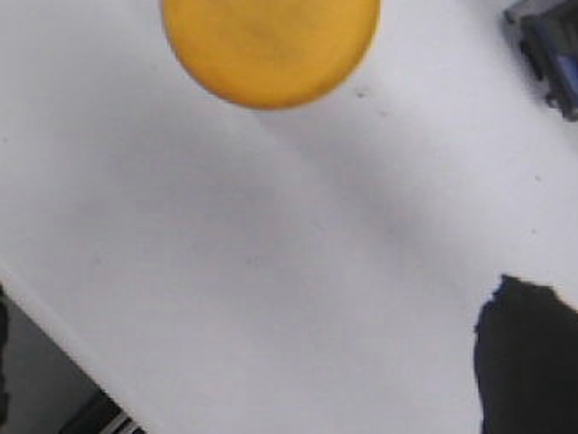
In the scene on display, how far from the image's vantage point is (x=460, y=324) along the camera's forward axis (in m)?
0.24

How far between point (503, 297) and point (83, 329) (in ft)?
0.47

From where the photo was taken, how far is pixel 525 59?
0.22 m

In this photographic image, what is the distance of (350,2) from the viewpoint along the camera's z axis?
0.14 metres

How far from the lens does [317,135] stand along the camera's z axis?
0.737 feet

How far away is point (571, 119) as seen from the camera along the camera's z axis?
0.21m

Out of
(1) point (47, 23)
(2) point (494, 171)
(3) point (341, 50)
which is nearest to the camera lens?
(3) point (341, 50)

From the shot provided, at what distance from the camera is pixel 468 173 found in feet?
0.76

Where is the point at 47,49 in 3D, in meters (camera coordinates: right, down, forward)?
(-0.062, -0.043, 0.211)

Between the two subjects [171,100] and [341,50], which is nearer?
[341,50]

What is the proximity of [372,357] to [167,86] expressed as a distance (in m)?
0.09

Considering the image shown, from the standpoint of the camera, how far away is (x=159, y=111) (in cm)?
21.9

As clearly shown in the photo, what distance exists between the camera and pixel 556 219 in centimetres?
23.8

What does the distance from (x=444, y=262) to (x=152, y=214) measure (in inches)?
3.20

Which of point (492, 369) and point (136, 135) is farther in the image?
point (136, 135)

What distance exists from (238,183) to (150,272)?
0.03 metres

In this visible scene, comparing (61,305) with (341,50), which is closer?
(341,50)

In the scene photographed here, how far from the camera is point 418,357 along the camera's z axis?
0.24 m

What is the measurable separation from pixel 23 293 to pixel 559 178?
148mm

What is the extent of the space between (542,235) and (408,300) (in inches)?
1.61

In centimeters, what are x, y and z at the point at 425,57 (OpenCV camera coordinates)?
(3.6, -4.2, 22.3)

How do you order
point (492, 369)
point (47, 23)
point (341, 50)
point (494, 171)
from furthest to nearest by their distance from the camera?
point (494, 171)
point (47, 23)
point (341, 50)
point (492, 369)

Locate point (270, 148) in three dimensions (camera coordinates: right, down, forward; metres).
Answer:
(-0.005, -0.018, 0.224)
